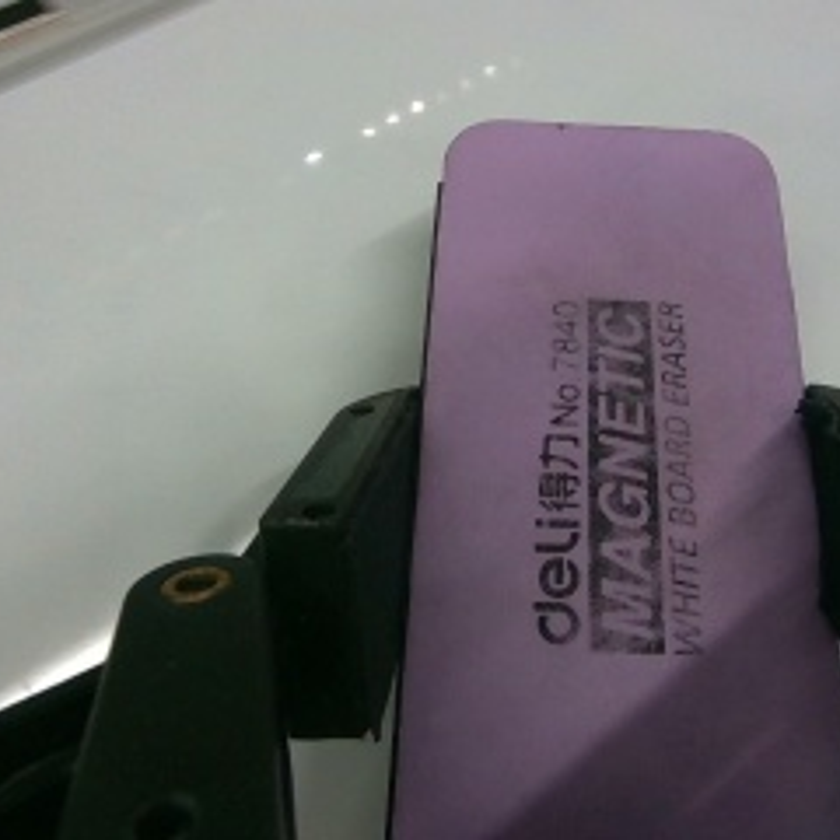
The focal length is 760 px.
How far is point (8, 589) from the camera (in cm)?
11.4
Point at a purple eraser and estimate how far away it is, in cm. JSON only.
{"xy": [624, 708], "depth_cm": 7.6}
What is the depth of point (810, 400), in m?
0.089
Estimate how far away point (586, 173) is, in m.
0.101
